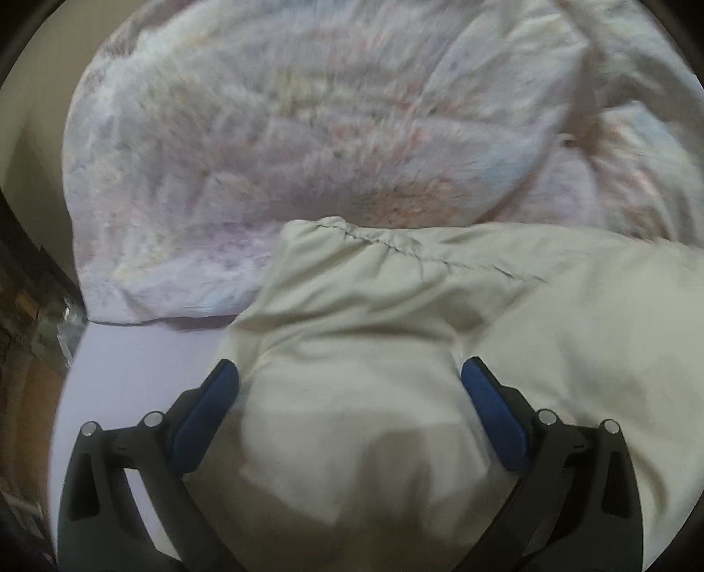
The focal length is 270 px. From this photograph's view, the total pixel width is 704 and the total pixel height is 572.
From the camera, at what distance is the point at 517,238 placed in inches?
4.67

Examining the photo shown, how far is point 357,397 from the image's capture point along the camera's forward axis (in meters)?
0.11

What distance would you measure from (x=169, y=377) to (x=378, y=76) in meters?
0.21

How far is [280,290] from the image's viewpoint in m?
0.12

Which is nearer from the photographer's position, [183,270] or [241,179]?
[241,179]

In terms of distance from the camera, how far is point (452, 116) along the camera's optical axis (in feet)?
0.32

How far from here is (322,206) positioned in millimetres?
130

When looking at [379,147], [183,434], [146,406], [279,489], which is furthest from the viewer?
[146,406]

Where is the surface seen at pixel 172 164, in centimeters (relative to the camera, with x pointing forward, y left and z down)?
(11.9, 10.3, -7.1)

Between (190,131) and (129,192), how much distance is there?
72mm

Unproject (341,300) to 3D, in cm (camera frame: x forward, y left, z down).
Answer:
(12.2, 0.4, 0.6)

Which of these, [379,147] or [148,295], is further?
[148,295]

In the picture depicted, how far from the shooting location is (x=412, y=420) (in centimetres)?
9.9

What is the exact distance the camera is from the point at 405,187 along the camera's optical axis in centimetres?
11.7

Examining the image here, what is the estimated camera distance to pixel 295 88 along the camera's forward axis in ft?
0.32

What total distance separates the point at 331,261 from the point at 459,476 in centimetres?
10.9

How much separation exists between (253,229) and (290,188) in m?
0.03

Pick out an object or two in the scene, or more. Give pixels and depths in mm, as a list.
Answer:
- heaped floral quilt (273, 145): 111 mm
- cream garment (396, 335): 126 mm
- lilac bed sheet (132, 365): 157 mm
